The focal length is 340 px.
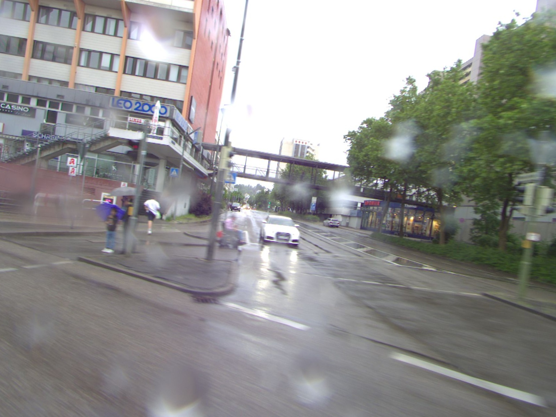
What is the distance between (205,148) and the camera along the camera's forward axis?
48.5 meters

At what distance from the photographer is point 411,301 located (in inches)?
307

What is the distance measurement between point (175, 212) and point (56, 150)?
10.1m

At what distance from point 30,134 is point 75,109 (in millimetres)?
4497

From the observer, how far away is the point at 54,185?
2091 centimetres

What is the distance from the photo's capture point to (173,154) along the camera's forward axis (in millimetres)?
29118

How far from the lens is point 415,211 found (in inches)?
2194

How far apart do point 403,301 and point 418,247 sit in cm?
2614

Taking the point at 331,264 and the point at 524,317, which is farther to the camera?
the point at 331,264

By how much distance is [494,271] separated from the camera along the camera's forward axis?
21.9m

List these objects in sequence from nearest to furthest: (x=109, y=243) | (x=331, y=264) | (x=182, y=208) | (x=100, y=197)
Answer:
1. (x=109, y=243)
2. (x=331, y=264)
3. (x=100, y=197)
4. (x=182, y=208)

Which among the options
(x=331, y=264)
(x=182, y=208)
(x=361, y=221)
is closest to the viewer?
(x=331, y=264)

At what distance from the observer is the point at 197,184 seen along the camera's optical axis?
50.4m

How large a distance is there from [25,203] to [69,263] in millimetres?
13679

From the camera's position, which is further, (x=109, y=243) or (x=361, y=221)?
(x=361, y=221)

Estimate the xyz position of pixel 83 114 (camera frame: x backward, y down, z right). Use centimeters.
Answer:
(-3129, -842, -1806)

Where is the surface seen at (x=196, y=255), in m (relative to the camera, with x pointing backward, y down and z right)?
(-10.94, 1.47, -2.63)

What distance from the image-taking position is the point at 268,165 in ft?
164

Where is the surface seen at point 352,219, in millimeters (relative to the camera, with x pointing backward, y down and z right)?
(-72251, 2214, 15543)

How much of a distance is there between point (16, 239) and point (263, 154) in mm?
38134

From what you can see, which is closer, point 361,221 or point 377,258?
point 377,258

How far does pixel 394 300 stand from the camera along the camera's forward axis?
7.87 m

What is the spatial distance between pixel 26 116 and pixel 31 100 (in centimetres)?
161
